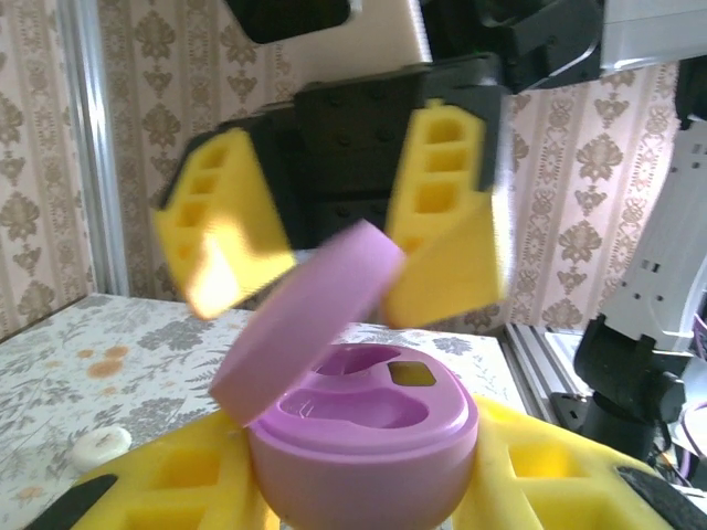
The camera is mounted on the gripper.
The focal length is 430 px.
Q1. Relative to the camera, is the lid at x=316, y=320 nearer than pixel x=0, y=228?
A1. yep

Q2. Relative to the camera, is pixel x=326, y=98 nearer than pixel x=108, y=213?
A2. yep

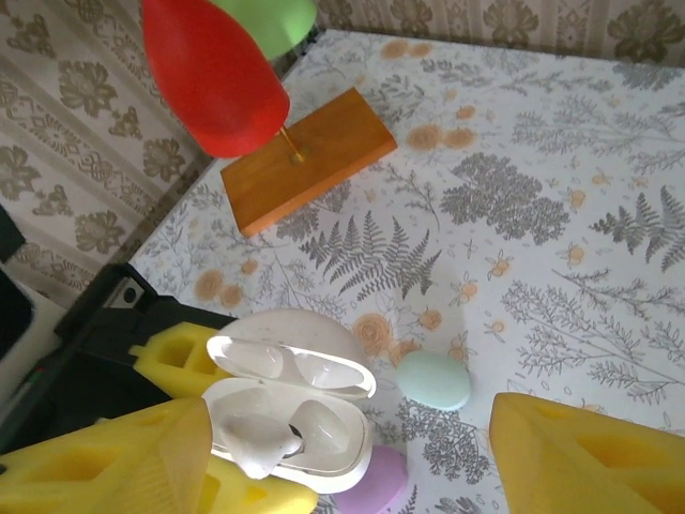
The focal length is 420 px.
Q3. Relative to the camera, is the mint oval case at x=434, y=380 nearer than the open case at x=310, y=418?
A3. nope

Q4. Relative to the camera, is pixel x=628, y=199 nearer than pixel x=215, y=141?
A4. nope

